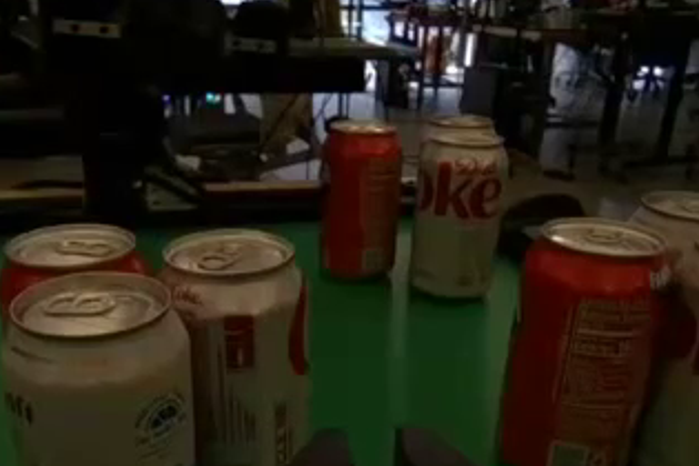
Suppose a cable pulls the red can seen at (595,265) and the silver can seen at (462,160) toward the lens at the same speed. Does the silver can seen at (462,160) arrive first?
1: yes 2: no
2
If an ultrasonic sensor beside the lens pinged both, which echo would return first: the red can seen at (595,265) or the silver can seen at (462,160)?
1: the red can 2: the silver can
1
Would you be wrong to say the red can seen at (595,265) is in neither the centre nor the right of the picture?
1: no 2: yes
2
